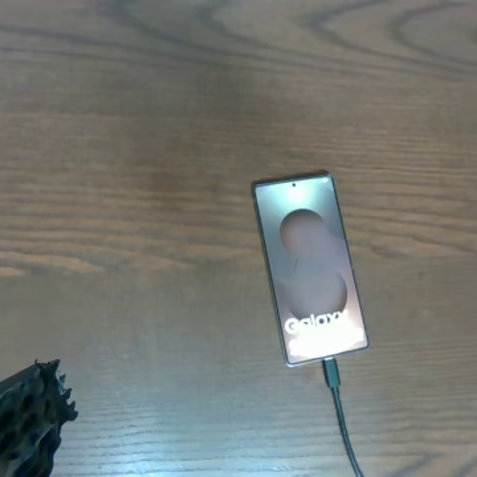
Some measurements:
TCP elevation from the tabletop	0.281 m.
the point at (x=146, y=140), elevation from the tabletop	0.000 m.
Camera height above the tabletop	0.379 m.
